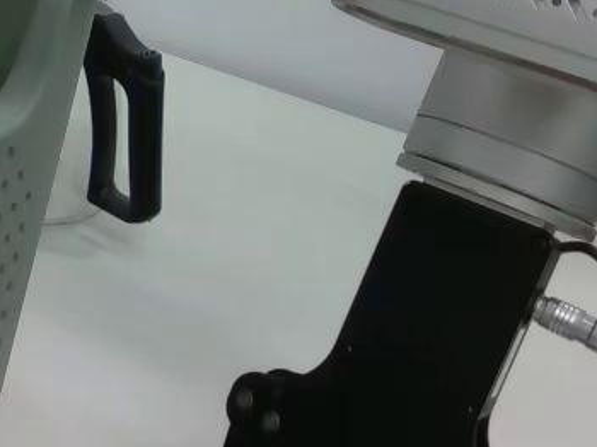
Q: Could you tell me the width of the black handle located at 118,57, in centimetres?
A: Something like 3.9cm.
